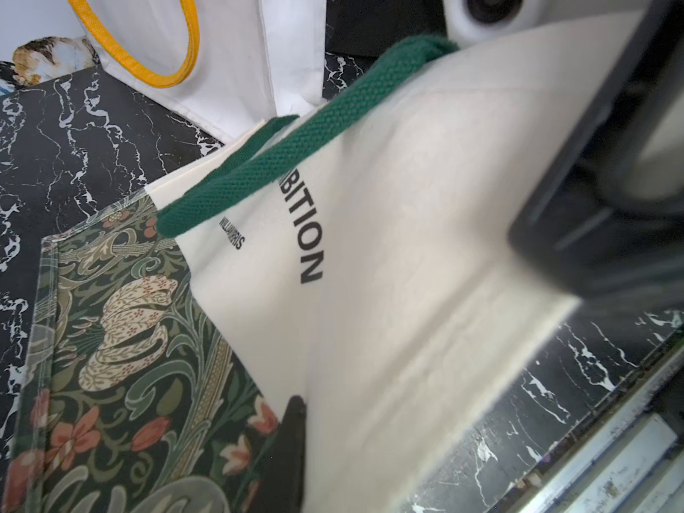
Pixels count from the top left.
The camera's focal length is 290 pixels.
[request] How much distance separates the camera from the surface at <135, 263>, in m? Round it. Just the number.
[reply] 0.23
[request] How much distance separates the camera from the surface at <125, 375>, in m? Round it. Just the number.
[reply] 0.17
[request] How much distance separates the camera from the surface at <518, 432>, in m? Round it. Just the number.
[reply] 0.28
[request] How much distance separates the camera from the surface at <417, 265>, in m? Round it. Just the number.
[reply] 0.07
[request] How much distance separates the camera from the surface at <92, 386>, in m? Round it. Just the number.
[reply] 0.16
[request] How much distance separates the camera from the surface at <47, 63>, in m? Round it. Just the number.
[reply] 0.38
